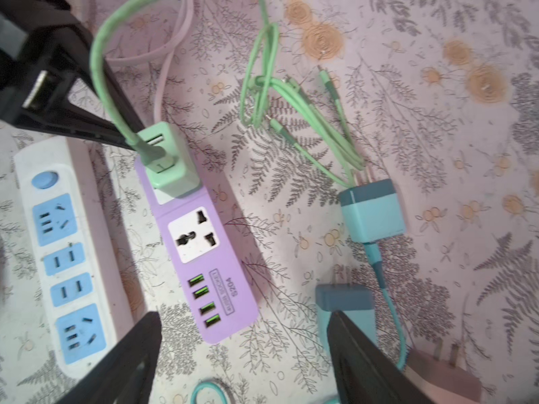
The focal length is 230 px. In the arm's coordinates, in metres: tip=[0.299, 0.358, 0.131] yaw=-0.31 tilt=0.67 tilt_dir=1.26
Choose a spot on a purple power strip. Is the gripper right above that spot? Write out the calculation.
Purple power strip: at (204, 266)
Spot straight below the gripper: (242, 288)
Error right in the image ≈ -0.030 m
Error up in the image ≈ 0.016 m
Image right, in the arm's axes = (cos(yaw), sin(yaw)) = (cos(-0.31), sin(-0.31)) = (0.952, -0.305)
Image up, in the arm's axes = (-sin(yaw), cos(yaw)) = (0.305, 0.952)
Move = error right × image right + error up × image up = -0.030 × (0.952, -0.305) + 0.016 × (0.305, 0.952) = (-0.024, 0.024) m
Target = tip + move = (0.299, 0.358) + (-0.024, 0.024) = (0.275, 0.382) m
Distance to move = √((-0.024)² + 0.024²) = 0.034 m
Lined up (within 0.02 m)? 0.034 ≥ 0.02, so no
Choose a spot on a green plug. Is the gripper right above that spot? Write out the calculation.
Green plug: at (169, 164)
Spot straight below the gripper: (242, 288)
Error right in the image ≈ -0.045 m
Error up in the image ≈ 0.079 m
Image right, in the arm's axes = (cos(yaw), sin(yaw)) = (cos(-0.31), sin(-0.31)) = (0.952, -0.305)
Image up, in the arm's axes = (-sin(yaw), cos(yaw)) = (0.305, 0.952)
Move = error right × image right + error up × image up = -0.045 × (0.952, -0.305) + 0.079 × (0.305, 0.952) = (-0.019, 0.089) m
Target = tip + move = (0.299, 0.358) + (-0.019, 0.089) = (0.280, 0.447) m
Distance to move = √((-0.019)² + 0.089²) = 0.091 m
Lined up (within 0.02 m)? 0.091 ≥ 0.02, so no
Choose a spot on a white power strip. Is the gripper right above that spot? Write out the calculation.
White power strip: at (61, 251)
Spot straight below the gripper: (242, 288)
Error right in the image ≈ -0.151 m
Error up in the image ≈ 0.027 m
Image right, in the arm's axes = (cos(yaw), sin(yaw)) = (cos(-0.31), sin(-0.31)) = (0.952, -0.305)
Image up, in the arm's axes = (-sin(yaw), cos(yaw)) = (0.305, 0.952)
Move = error right × image right + error up × image up = -0.151 × (0.952, -0.305) + 0.027 × (0.305, 0.952) = (-0.136, 0.072) m
Target = tip + move = (0.299, 0.358) + (-0.136, 0.072) = (0.163, 0.430) m
Distance to move = √((-0.136)² + 0.072²) = 0.154 m
Lined up (within 0.02 m)? 0.154 ≥ 0.02, so no
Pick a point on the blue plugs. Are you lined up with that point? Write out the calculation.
Blue plugs: at (373, 213)
Spot straight below the gripper: (242, 288)
Error right in the image ≈ 0.109 m
Error up in the image ≈ 0.055 m
Image right, in the arm's axes = (cos(yaw), sin(yaw)) = (cos(-0.31), sin(-0.31)) = (0.952, -0.305)
Image up, in the arm's axes = (-sin(yaw), cos(yaw)) = (0.305, 0.952)
Move = error right × image right + error up × image up = 0.109 × (0.952, -0.305) + 0.055 × (0.305, 0.952) = (0.121, 0.019) m
Target = tip + move = (0.299, 0.358) + (0.121, 0.019) = (0.420, 0.377) m
Distance to move = √(0.121² + 0.019²) = 0.122 m
Lined up (within 0.02 m)? 0.122 ≥ 0.02, so no
